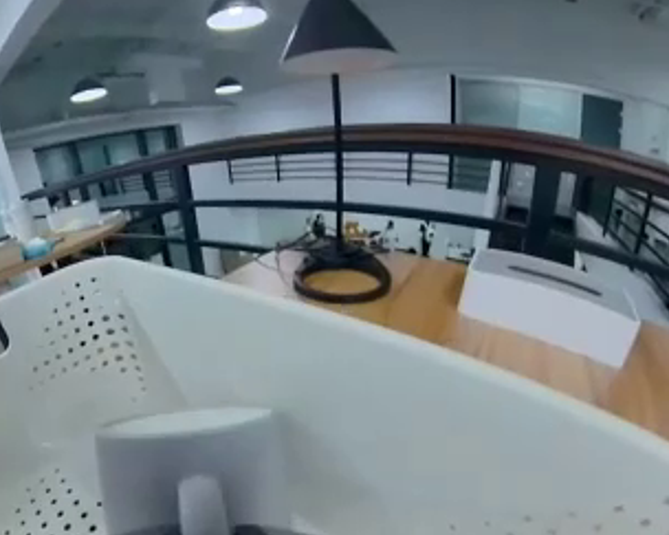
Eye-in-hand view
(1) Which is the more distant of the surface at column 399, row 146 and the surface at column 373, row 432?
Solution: the surface at column 399, row 146
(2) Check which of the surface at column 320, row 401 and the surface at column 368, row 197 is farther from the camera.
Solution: the surface at column 368, row 197
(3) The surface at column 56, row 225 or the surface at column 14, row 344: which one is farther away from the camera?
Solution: the surface at column 56, row 225
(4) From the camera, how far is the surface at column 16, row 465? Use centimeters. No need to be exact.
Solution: 13cm
